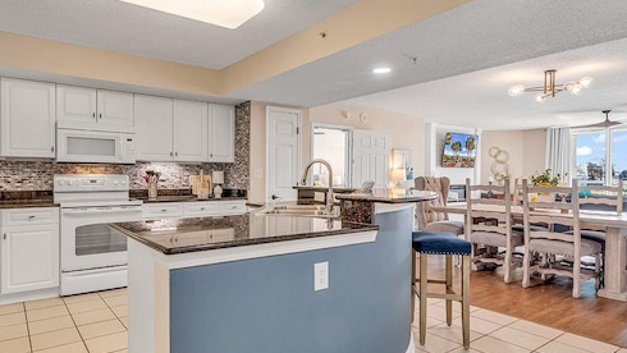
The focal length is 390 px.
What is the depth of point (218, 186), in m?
5.164
